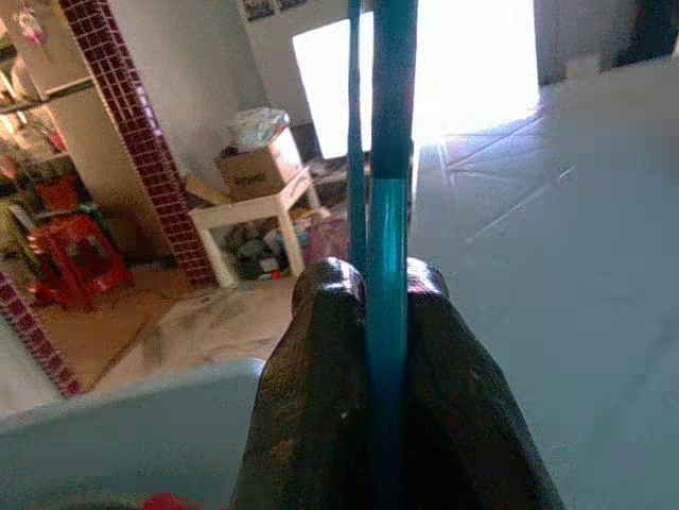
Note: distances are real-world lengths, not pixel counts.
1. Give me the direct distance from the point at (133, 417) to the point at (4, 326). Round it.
105 centimetres
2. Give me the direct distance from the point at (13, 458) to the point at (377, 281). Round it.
46 centimetres
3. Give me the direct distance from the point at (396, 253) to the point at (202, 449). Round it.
38 centimetres
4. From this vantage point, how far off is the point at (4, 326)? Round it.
114 centimetres
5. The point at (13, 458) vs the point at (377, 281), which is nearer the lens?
The point at (377, 281)
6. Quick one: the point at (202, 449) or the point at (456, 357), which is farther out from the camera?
The point at (202, 449)
